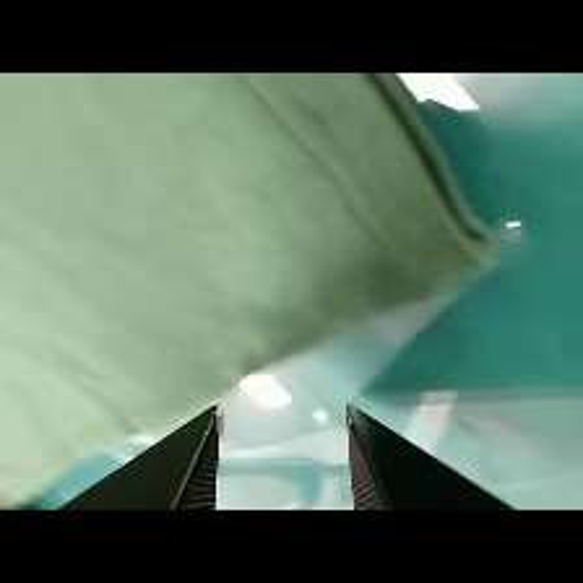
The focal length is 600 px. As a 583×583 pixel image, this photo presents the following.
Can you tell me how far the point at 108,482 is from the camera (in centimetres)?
13.8

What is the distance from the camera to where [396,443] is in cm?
16.0

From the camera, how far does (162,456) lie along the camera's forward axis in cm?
15.3

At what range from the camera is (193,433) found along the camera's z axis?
170 millimetres

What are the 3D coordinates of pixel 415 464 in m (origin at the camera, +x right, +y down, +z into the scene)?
(0.040, 0.035, 0.147)

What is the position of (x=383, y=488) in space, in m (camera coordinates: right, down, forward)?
(0.033, 0.042, 0.151)

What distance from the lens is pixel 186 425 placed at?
17.6 cm

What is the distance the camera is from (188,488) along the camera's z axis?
0.501 feet

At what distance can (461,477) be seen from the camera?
14.0 cm

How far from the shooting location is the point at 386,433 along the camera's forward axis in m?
0.168

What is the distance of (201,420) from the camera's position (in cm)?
18.1
